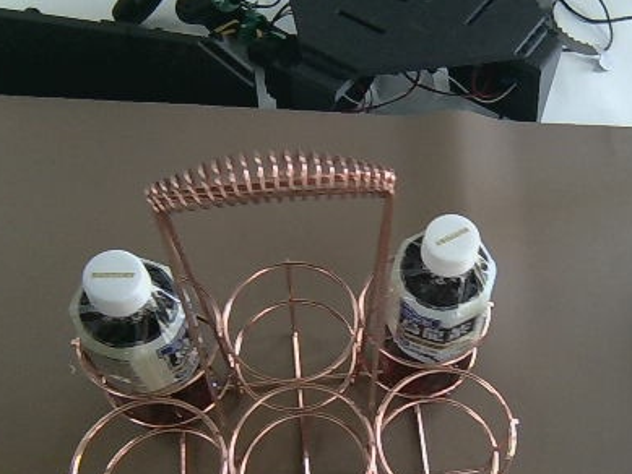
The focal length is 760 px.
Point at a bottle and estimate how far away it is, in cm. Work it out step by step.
Pixel: (129, 312)
Opposite edges: (79, 340), (181, 307)
Apparent size = √((181 - 79)² + (340 - 307)²) = 107 px
Physical size ≈ 5.7 cm
Depth = focal length × physical size / apparent size = 760 × 5.7 / 107 = 40.5 cm
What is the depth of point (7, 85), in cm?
72.1
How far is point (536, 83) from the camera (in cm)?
74.6
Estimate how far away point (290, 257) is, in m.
0.631
